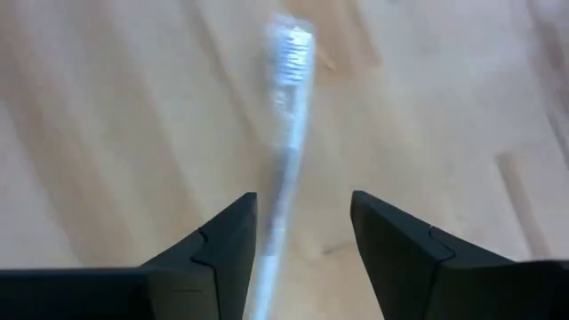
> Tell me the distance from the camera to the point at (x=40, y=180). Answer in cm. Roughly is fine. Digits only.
15
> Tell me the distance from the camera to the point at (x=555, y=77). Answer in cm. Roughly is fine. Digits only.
17
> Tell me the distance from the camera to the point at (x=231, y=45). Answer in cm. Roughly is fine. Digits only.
15
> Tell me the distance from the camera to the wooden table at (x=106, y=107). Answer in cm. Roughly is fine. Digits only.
15
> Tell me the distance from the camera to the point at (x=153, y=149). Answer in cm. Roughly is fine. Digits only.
15
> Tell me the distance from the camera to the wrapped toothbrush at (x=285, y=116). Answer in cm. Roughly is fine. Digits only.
16
